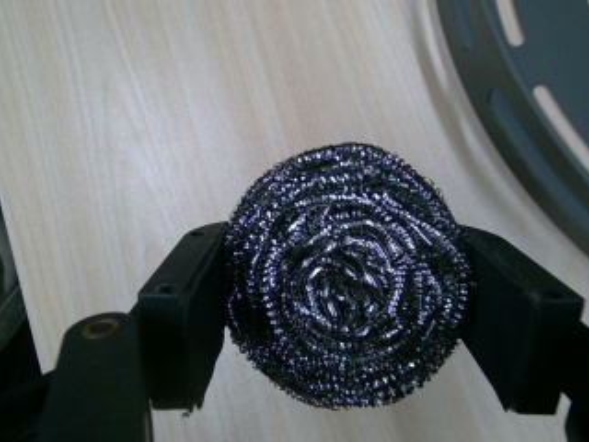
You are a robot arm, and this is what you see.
The point at (470, 210) sits 18.1 centimeters from the camera.
The depth of the point at (278, 80) is 19.4 centimeters.
The camera sees the point at (291, 19) at a depth of 19.6 centimeters.
The point at (291, 315) appears at a camera distance of 7.1 centimeters.
The scene depth at the point at (249, 413) is 18.3 centimeters.
A straight line from the point at (385, 54) to the point at (302, 43) would be 4.0 centimeters long.
